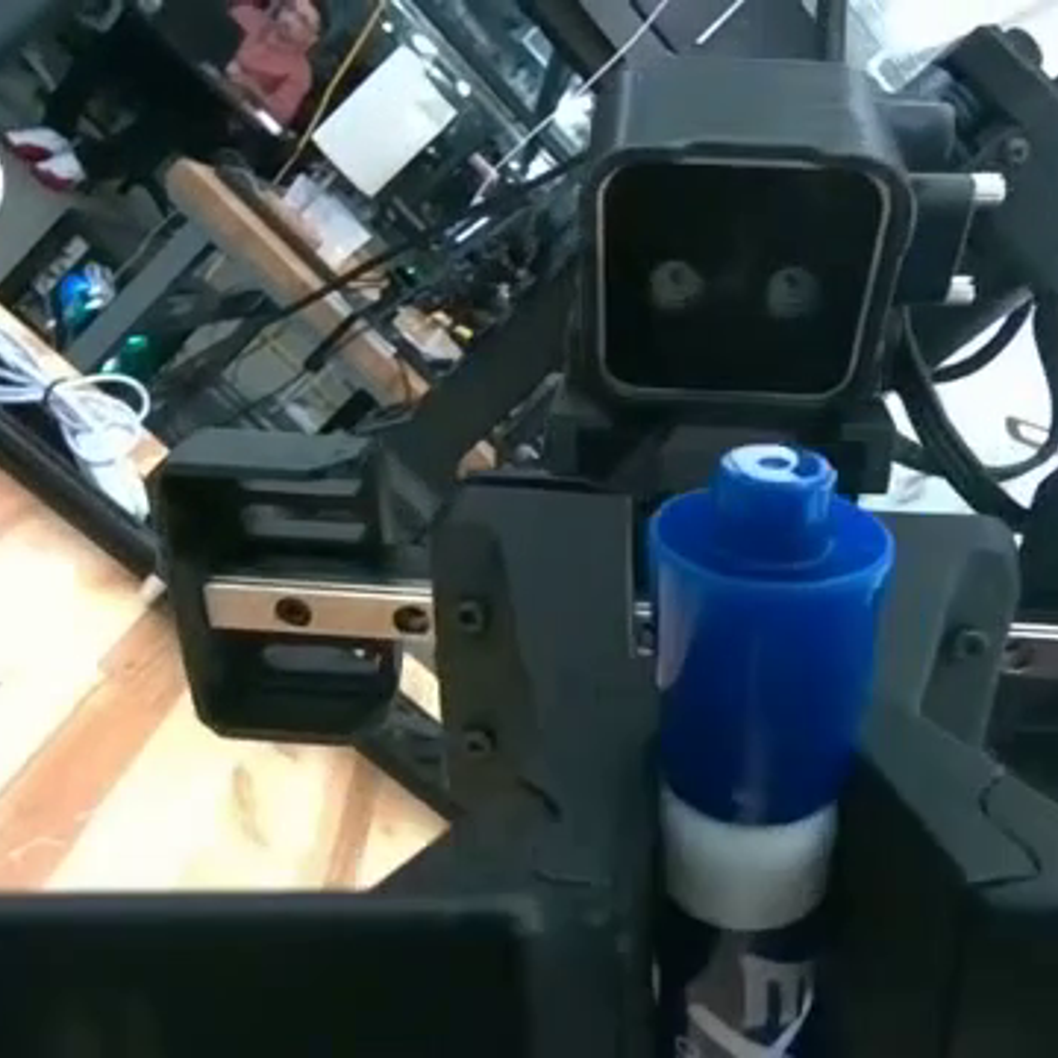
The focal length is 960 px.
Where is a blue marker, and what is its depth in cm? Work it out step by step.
Pixel: (771, 556)
Edges: (659, 750), (853, 750)
Span in pixels = 853 - 659 = 194 px
Real span: about 1.6 cm
Depth = focal length * real span / span in pixels = 960 * 1.6 / 194 = 7.9 cm
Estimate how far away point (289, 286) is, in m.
1.720
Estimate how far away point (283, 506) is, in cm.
16.5
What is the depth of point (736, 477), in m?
0.073
